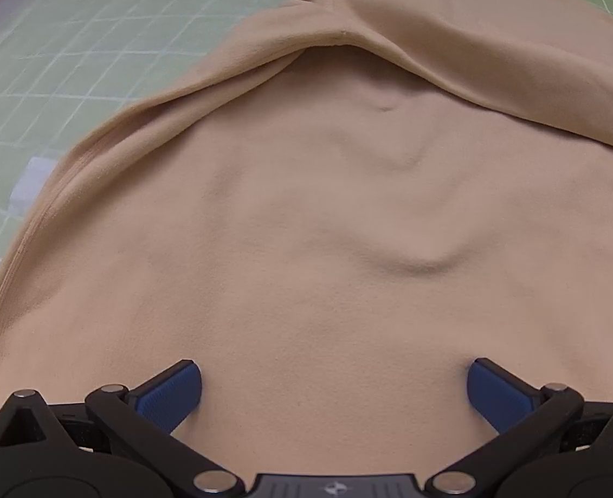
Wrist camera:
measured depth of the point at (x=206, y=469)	0.063 meters
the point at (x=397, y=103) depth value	0.199 meters
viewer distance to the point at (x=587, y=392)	0.129 meters
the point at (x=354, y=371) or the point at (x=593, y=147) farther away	the point at (x=593, y=147)
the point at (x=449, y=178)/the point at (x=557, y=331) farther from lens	the point at (x=449, y=178)
